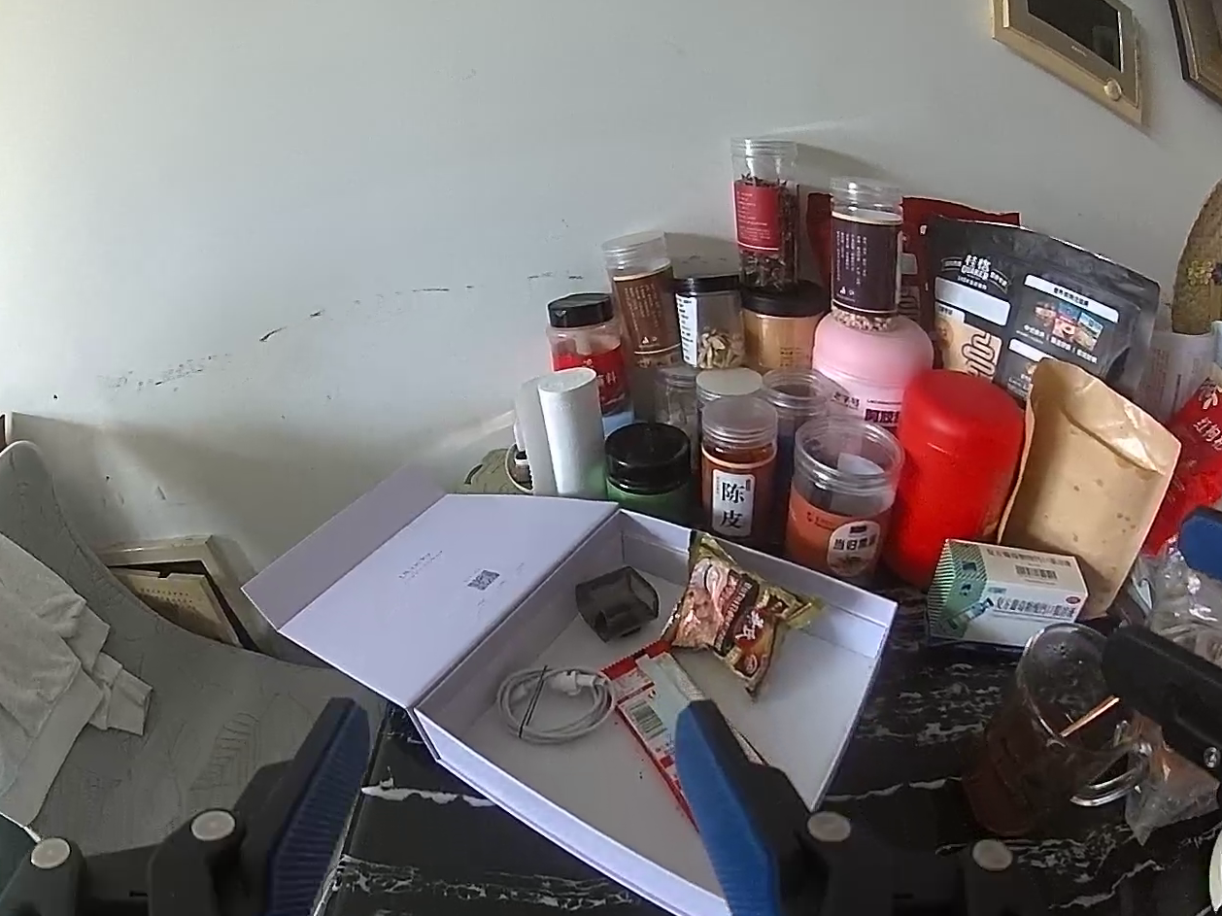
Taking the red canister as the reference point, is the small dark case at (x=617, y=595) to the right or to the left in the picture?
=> left
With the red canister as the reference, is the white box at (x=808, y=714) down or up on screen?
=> down
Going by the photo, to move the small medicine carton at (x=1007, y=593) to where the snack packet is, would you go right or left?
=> left
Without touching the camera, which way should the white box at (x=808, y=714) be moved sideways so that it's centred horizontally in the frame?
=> left
